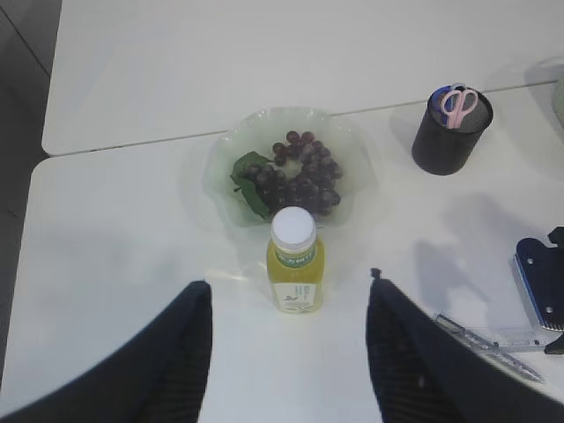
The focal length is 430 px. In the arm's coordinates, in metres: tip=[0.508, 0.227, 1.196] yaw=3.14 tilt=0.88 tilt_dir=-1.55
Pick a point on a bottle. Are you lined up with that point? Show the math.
Bottle: at (296, 251)
Where the gripper would land, going straight down: (295, 412)
Error right in the picture ~ 0.003 m
Error up in the picture ~ 0.120 m
Picture right, in the arm's axes = (cos(yaw), sin(yaw)) = (cos(3.14), sin(3.14)) = (-1.000, 0.002)
Picture up, in the arm's axes = (-sin(yaw), cos(yaw)) = (-0.002, -1.000)
Move = error right * picture right + error up * picture up = 0.003 * (-1.000, 0.002) + 0.120 * (-0.002, -1.000) = (-0.003, -0.120) m
Target = tip + move = (0.508, 0.227) + (-0.003, -0.120) = (0.505, 0.107) m
Distance to move = sqrt((-0.003)**2 + (-0.120)**2) = 0.120 m
Lined up (within 0.02 m)? 0.120 >= 0.02, so no
